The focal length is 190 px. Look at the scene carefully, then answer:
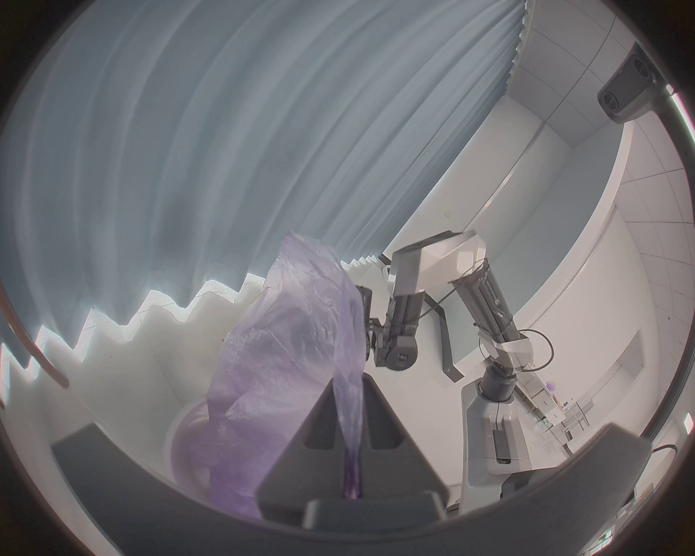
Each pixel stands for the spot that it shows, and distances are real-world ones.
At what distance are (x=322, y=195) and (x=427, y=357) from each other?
121.4 cm

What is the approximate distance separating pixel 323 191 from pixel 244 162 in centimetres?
36.8

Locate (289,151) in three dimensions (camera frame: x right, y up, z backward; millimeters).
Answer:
(-180, 391, -496)

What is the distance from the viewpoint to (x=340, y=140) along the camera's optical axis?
1.903 feet

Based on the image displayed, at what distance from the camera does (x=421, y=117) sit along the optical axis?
2.353 ft

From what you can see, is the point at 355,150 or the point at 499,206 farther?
the point at 499,206

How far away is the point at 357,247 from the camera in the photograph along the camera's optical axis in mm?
1428

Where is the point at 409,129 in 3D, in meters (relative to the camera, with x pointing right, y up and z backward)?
(0.303, 0.734, -0.747)

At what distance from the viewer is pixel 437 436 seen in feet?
2.235

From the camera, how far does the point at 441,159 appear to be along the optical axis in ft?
4.565

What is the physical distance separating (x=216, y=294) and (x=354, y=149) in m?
0.771

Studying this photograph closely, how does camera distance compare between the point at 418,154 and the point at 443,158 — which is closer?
the point at 418,154

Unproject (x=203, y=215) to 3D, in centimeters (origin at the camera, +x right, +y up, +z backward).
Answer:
(-37.7, 16.5, -40.4)

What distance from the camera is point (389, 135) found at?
70.1 cm

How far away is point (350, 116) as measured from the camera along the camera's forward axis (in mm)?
515

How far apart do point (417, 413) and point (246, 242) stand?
3.476ft

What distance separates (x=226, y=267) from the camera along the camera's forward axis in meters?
0.620

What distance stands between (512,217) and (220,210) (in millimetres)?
2533

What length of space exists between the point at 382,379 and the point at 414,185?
4.606ft

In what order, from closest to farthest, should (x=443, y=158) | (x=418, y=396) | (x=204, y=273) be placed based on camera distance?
(x=204, y=273) → (x=418, y=396) → (x=443, y=158)

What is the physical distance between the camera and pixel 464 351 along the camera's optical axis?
3.757 feet

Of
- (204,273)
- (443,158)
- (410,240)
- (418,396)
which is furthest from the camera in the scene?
(410,240)

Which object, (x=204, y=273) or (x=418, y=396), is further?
(x=418, y=396)
